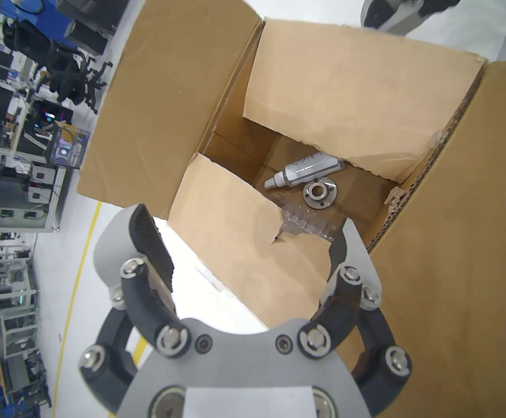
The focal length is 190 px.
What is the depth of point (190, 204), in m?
0.267
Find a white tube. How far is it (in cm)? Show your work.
Position in the image: (320, 164)
Opposite edges: (298, 160), (306, 182)
Apparent size = sqrt((306 - 298)^2 + (182 - 160)^2) = 23 px
Real size: about 4.0 cm
Depth = focal length * real size / apparent size = 190 * 4.0 / 23 = 33.0 cm
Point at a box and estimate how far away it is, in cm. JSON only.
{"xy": [436, 243], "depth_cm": 11.7}
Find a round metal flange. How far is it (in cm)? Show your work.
Position in the image: (320, 193)
Opposite edges: (304, 200), (336, 187)
Apparent size = sqrt((336 - 304)^2 + (200 - 187)^2) = 35 px
Real size: about 5.8 cm
Depth = focal length * real size / apparent size = 190 * 5.8 / 35 = 31.5 cm
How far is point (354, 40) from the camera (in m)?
0.181
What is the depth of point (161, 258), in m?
0.103
